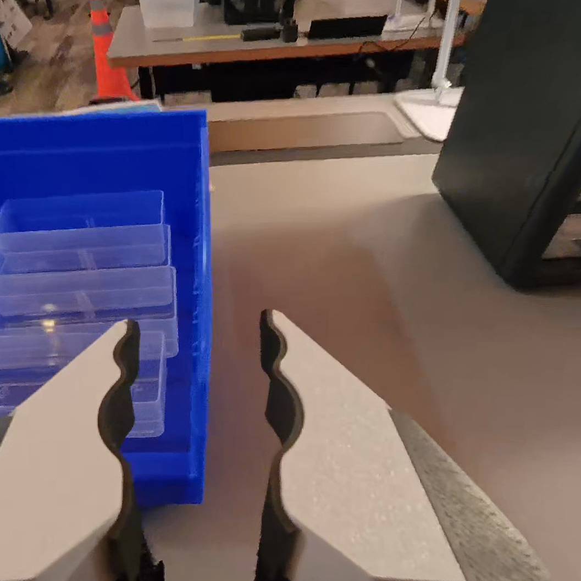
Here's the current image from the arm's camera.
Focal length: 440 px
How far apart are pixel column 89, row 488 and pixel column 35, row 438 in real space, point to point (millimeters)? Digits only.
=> 19
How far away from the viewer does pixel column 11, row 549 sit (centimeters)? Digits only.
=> 5
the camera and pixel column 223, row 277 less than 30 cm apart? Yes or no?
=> no
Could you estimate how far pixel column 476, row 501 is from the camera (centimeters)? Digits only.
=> 8
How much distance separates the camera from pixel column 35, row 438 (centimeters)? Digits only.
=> 7
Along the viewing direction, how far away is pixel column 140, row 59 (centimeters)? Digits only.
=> 160
